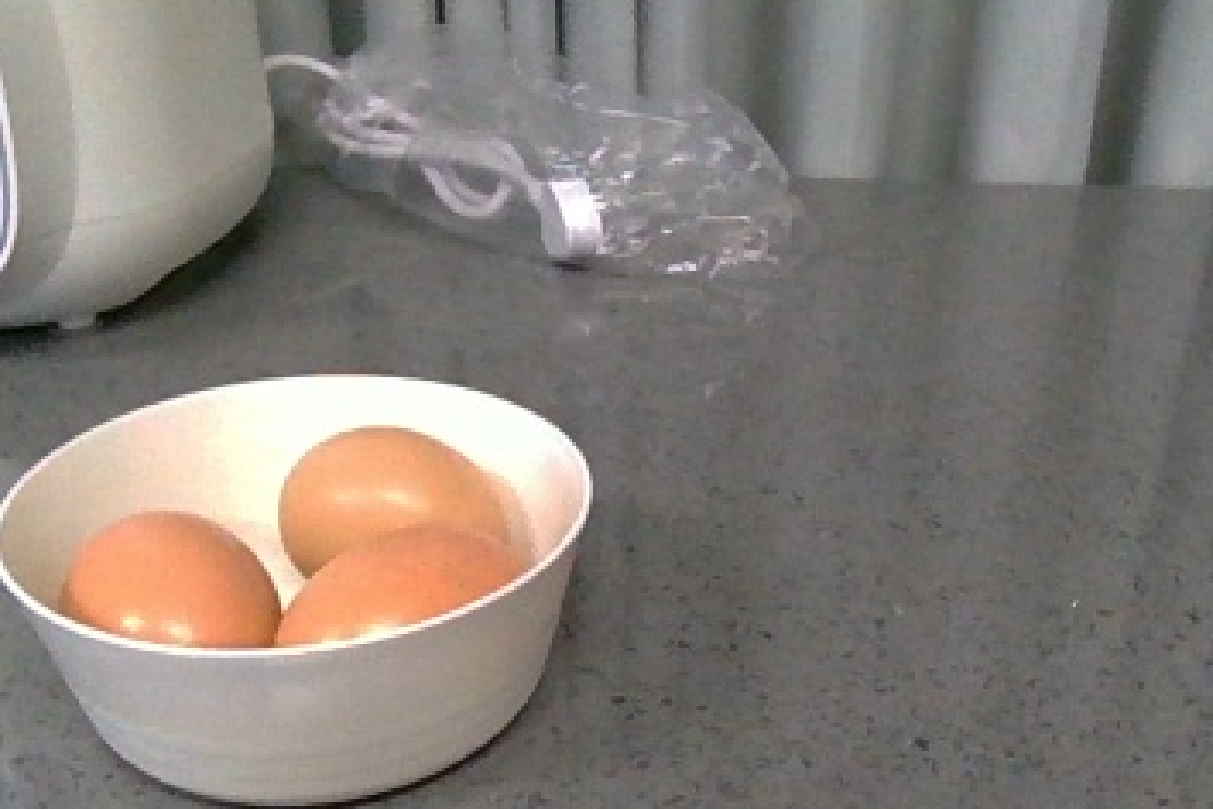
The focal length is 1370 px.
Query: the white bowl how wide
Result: 4 inches
